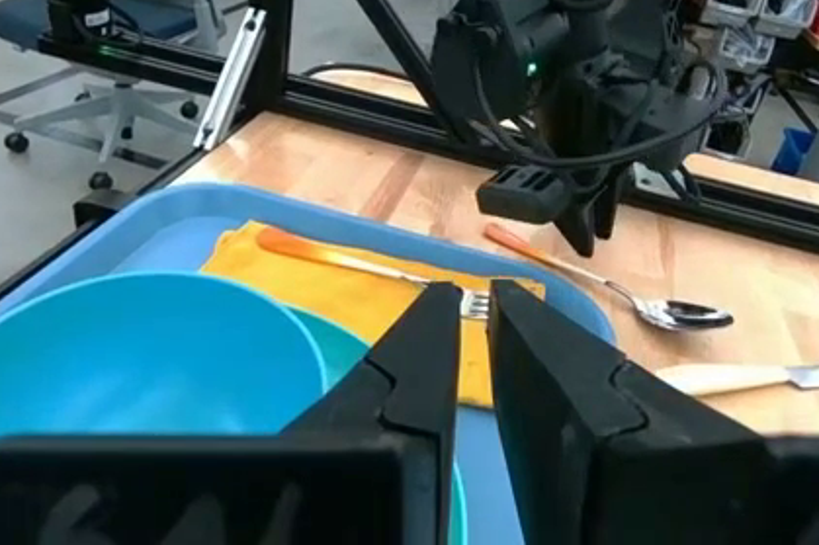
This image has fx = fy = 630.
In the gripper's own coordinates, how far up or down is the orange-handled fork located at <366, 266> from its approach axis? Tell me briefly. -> Move 151 millimeters down.
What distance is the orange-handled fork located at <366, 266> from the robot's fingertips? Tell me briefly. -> approx 350 millimeters
